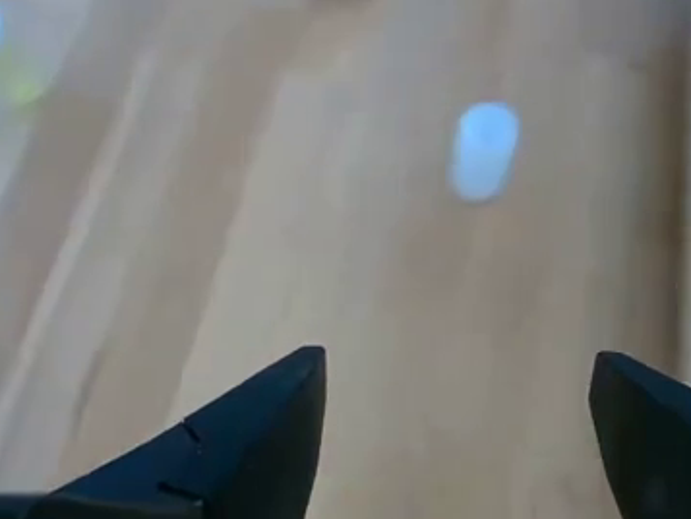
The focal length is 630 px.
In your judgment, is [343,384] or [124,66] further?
[124,66]

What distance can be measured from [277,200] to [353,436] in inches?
5.81

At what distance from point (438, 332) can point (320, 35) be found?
0.216m

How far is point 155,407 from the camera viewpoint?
0.351 m

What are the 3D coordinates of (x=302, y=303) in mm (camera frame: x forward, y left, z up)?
(365, 24, -25)

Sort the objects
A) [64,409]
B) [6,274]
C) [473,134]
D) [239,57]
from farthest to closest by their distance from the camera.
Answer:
[239,57] > [6,274] > [64,409] > [473,134]

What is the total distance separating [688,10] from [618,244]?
0.187 m

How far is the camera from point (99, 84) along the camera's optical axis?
0.422 m

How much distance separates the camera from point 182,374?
356 millimetres

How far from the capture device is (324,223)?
0.380 meters

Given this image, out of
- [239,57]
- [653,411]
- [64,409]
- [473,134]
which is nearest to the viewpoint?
[653,411]

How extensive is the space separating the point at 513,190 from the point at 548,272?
56 mm

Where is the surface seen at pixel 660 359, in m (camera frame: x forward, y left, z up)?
(0.340, -0.180, -0.057)

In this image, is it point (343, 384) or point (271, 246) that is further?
point (271, 246)

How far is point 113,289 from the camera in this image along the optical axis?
0.375 m

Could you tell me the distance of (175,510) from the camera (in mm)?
56

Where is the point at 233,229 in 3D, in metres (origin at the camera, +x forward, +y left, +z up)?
(0.383, 0.066, 0.018)

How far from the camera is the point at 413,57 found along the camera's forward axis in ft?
1.365

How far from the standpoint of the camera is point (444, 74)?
410 millimetres

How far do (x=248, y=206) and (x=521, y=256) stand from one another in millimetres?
167

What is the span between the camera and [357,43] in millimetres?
422

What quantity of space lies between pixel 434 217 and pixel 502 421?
0.411 feet

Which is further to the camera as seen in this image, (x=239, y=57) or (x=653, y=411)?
(x=239, y=57)
